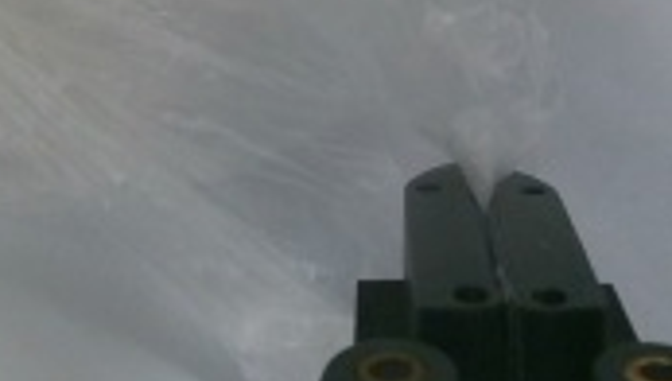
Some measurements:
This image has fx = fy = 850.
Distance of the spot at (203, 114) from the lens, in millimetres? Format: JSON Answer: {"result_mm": 157}
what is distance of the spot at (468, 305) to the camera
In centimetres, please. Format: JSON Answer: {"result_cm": 7.9}
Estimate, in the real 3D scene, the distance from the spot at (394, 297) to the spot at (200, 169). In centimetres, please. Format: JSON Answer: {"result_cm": 7.3}
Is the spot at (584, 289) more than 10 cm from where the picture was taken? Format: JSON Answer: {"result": false}
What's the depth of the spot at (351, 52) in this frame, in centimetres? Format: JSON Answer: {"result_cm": 15.1}
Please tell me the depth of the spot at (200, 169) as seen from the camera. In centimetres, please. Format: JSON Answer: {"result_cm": 15.3}
